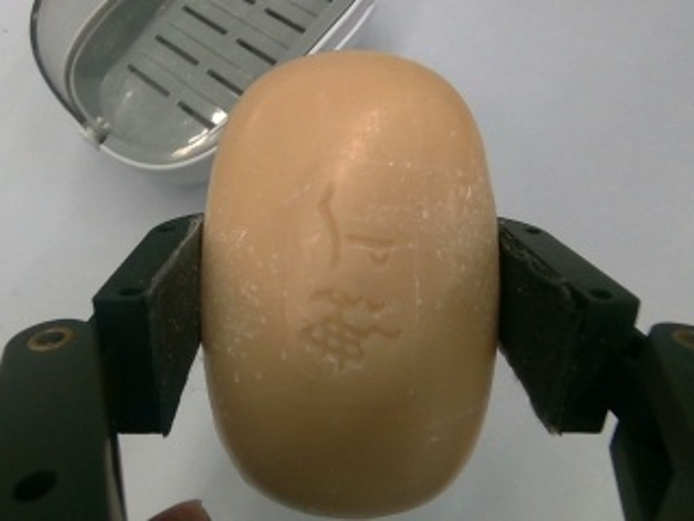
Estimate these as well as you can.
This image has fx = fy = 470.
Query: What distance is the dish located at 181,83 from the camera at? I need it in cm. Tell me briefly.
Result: The dish located at 181,83 sits 17.1 centimetres from the camera.
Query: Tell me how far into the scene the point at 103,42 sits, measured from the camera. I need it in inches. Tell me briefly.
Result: The z-distance from the camera to the point at 103,42 is 6.8 inches.
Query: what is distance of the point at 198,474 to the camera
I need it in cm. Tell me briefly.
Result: The point at 198,474 is at a depth of 18.8 centimetres.
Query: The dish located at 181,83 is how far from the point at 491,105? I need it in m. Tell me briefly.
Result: The distance of the point at 491,105 from the dish located at 181,83 is about 0.133 metres.
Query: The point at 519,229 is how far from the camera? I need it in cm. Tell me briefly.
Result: Along the camera's viewing axis, the point at 519,229 is 10.4 centimetres out.
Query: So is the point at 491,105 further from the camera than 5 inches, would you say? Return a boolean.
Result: true
